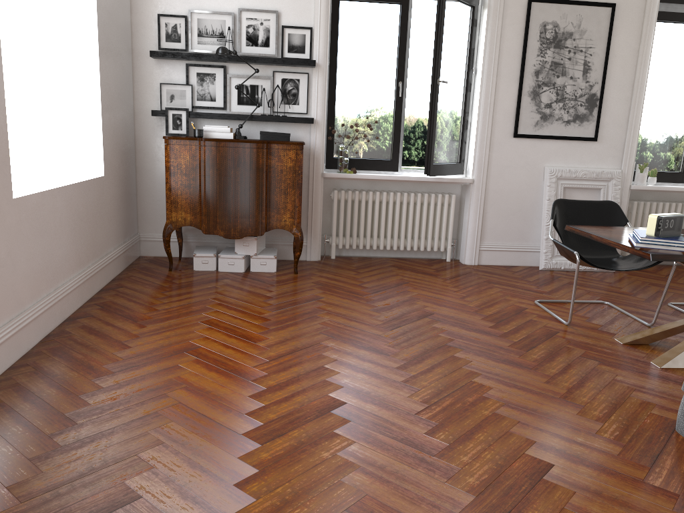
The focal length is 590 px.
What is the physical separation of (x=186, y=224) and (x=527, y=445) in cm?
368

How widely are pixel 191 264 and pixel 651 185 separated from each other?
4896mm

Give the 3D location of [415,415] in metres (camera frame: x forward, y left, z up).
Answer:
(2.85, -0.36, -0.70)

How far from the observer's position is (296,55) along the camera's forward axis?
5.64 meters

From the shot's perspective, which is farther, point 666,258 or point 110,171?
point 110,171

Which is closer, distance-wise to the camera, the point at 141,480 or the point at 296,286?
the point at 141,480

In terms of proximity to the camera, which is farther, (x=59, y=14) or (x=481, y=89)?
(x=481, y=89)

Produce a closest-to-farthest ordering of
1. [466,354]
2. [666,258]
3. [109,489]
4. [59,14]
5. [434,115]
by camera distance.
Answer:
[109,489], [666,258], [466,354], [59,14], [434,115]

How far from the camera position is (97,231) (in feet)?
15.3

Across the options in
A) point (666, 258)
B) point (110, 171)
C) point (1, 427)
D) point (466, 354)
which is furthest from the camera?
point (110, 171)

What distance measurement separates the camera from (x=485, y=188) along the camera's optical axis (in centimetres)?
613

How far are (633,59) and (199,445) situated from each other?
5.72 meters

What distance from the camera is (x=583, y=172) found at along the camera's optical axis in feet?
20.1

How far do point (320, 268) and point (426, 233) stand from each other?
134 cm

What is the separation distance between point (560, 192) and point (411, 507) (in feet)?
15.6

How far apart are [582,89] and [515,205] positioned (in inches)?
51.6

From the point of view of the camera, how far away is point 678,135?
6.47 metres

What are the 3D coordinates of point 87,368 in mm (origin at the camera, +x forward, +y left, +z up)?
(3210, 1381, -536)

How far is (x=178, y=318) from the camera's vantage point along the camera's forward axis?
13.5 ft

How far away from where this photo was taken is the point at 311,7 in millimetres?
5583

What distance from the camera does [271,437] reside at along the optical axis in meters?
2.59

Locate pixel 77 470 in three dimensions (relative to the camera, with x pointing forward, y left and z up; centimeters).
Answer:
(227, 102, -77)

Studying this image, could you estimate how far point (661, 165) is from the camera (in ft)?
21.4
